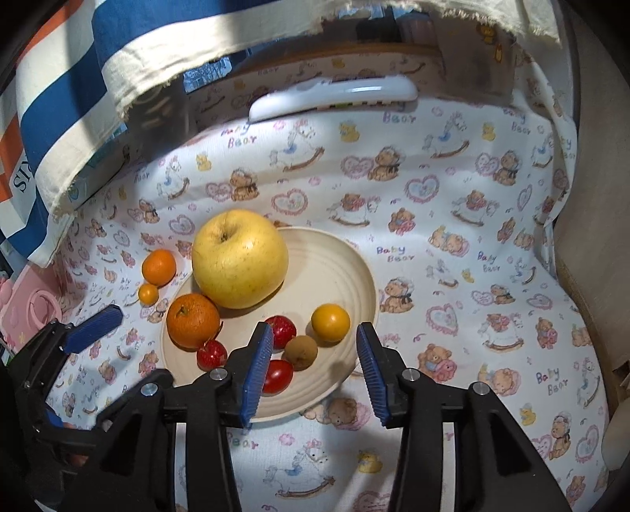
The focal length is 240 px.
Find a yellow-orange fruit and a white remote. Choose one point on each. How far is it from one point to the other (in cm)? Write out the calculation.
Yellow-orange fruit: pixel (330, 322), depth ≈ 16.4 cm
White remote: pixel (334, 97), depth ≈ 15.1 cm
Offset in the image plane ≈ 16.8 cm
Depth offset = 16.4 - 15.1 = 1.3 cm
Total distance = √(offset in the image plane² + depth offset²) = √(16.8² + 1.3²) = 16.9 cm
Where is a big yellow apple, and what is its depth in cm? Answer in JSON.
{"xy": [240, 263], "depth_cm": 17.2}
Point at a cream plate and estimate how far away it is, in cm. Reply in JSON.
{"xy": [346, 268], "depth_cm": 22.2}
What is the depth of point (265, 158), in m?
0.190
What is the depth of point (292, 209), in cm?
24.0
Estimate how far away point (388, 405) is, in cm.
6.5
